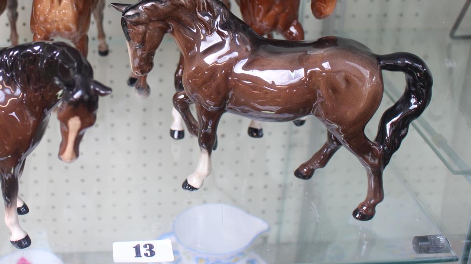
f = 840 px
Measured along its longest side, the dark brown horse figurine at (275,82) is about 25 cm.
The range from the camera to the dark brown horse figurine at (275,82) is 65 cm.
